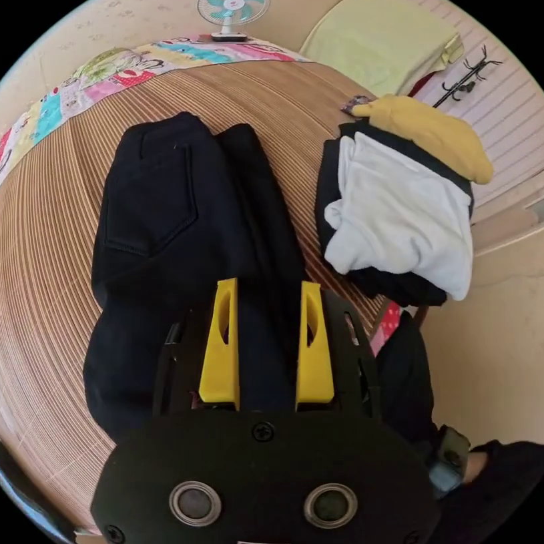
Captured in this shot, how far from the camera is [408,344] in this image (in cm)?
28.1

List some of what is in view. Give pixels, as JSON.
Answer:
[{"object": "black pants", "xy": [169, 225]}, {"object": "fan", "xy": [234, 6]}, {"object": "striped bamboo mat", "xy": [35, 279]}]

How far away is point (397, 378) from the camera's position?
25.3cm

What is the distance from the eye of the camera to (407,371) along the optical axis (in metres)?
0.260

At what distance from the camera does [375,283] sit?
254mm
